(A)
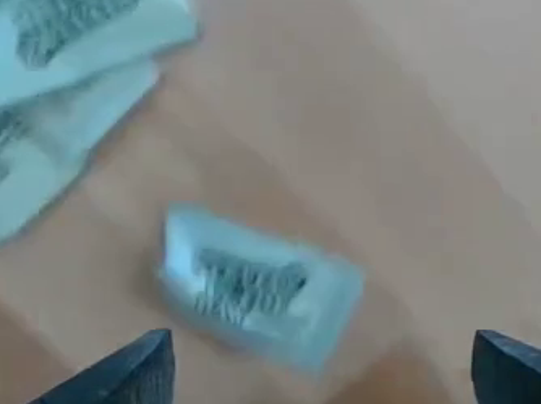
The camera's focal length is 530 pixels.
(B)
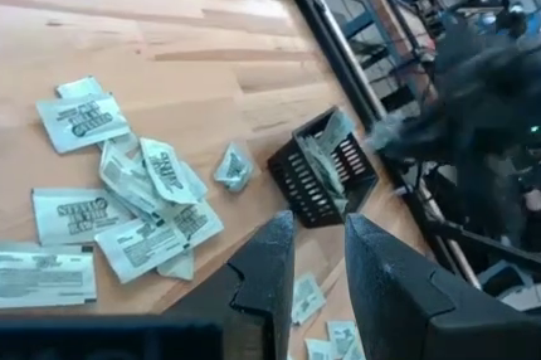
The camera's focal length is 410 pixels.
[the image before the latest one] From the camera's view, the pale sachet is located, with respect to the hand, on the left.
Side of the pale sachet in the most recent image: left.
